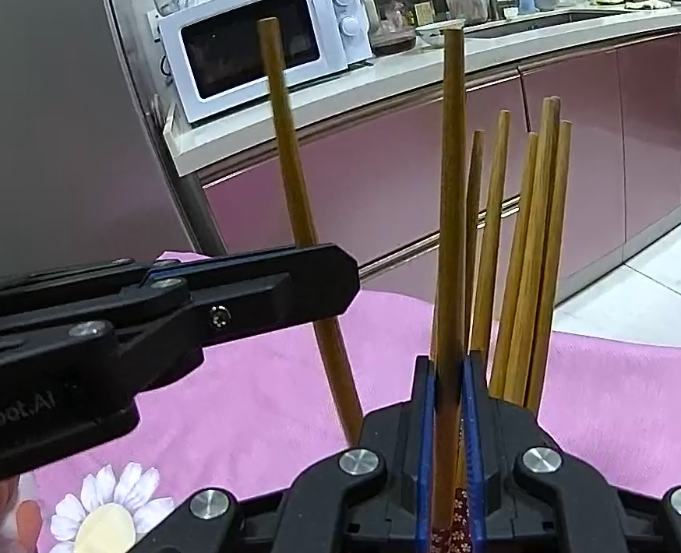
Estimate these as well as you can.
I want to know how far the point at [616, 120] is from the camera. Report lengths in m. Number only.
1.047

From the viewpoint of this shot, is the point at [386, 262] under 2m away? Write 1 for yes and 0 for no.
1

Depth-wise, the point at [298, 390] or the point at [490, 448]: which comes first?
point at [490, 448]

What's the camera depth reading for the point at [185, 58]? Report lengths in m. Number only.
0.858

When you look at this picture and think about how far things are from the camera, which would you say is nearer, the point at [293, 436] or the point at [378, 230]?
point at [293, 436]

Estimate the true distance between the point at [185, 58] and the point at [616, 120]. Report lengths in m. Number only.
1.050

